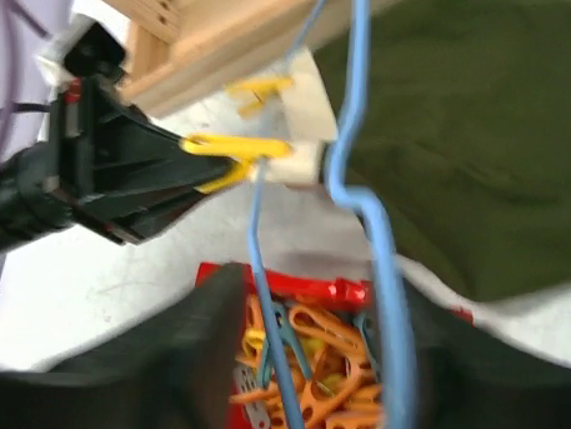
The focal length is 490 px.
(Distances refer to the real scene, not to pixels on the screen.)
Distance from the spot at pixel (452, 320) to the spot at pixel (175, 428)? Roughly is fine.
0.05 m
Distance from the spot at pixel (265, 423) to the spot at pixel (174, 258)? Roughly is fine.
0.20 m
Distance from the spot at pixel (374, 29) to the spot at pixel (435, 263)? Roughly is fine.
0.20 m
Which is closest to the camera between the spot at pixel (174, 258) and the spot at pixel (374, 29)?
the spot at pixel (374, 29)
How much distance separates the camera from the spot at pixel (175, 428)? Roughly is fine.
0.08 m
